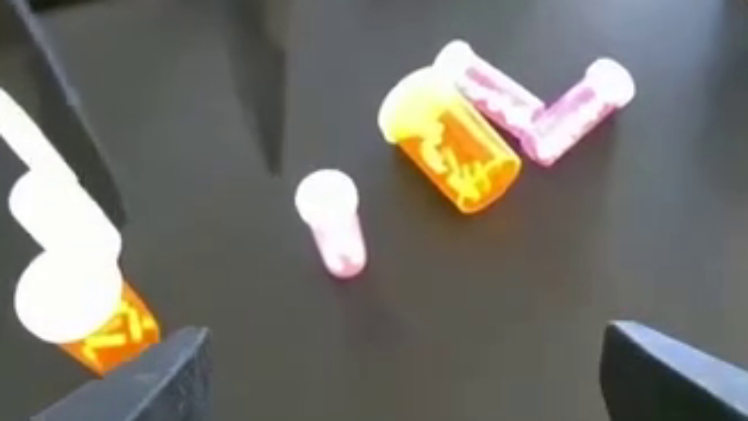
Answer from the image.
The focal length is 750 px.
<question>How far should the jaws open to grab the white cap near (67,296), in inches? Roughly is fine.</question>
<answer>2 in</answer>
